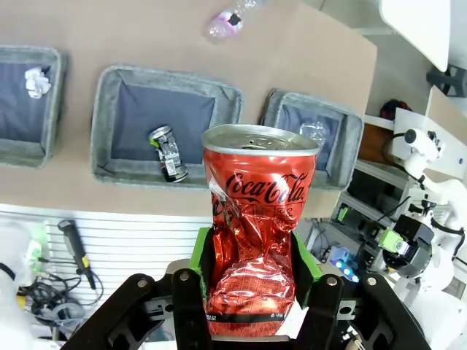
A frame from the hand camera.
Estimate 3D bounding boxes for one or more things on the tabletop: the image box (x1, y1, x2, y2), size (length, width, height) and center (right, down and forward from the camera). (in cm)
- gray fabric bin: [262, 90, 364, 191]; [30.3, 23.2, 7.4]; [20.0, -8.5, 67.0] cm

